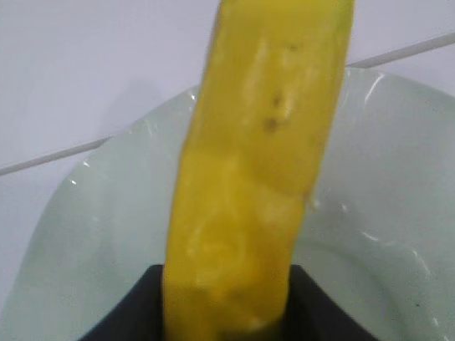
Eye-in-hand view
- Is the pixel column number of the plate near <391, 241> higher than that of the image's centre column?
= yes
- Imagine wiping the image blank with a sideways stroke beginning at the right border. Does the plate near <391, 241> vanish ahead of the centre point?
= yes
